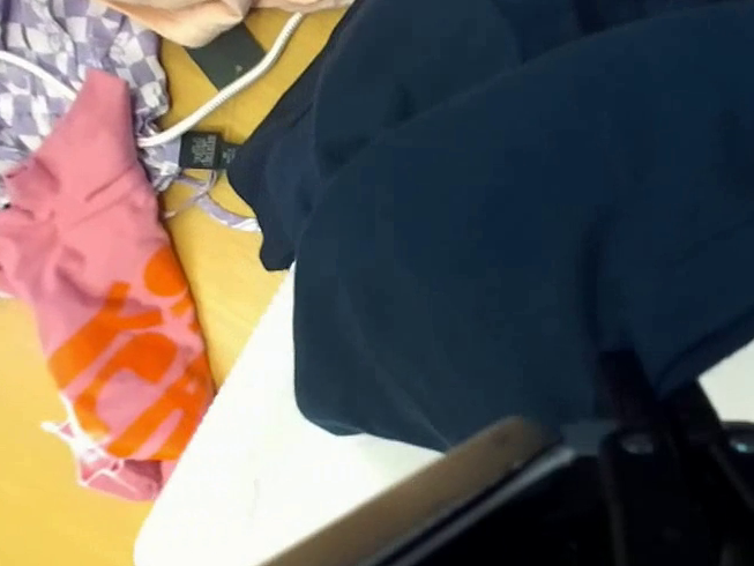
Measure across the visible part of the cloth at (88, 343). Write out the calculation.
Actual span ≈ 22.9 cm
Edge pixels: (30, 156), (136, 498)
Span in the image = √((136 − 30)² + (498 − 156)²) = 358 px
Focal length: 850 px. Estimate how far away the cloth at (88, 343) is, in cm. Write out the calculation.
Depth = focal length × actual span ÷ span in the image = 850 × 22.9 ÷ 358 = 54.4 cm
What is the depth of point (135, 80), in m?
0.51
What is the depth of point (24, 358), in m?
0.58
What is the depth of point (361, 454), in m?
0.41
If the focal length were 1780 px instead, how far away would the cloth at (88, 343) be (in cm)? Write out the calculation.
Depth = focal length × actual span ÷ span in the image = 1780 × 22.9 ÷ 358 = 113.9 cm
